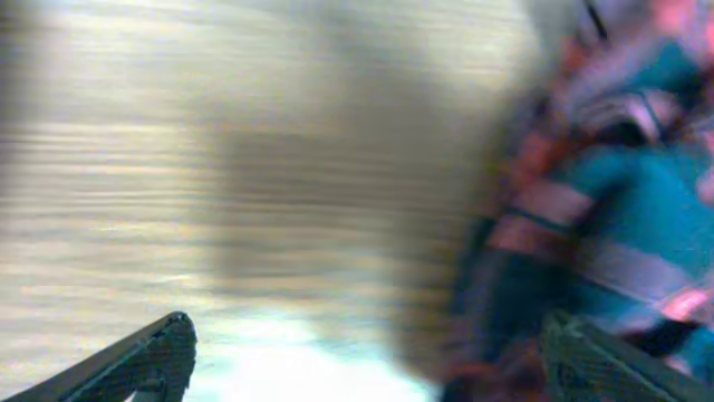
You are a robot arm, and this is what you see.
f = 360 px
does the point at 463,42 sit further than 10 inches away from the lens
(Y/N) N
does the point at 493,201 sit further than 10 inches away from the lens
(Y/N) N
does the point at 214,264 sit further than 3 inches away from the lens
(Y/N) Y
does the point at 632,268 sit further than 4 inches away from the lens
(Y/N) Y
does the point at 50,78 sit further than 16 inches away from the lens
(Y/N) N
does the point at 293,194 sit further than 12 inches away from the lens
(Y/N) N
